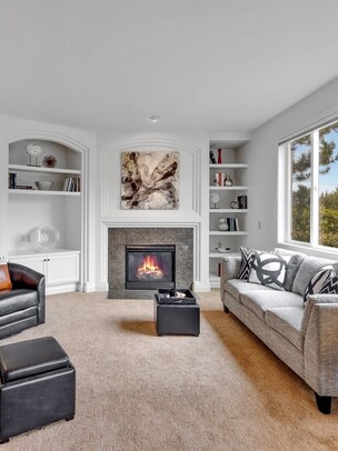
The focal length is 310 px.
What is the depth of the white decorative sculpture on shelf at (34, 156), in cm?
478.1
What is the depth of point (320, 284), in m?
2.69
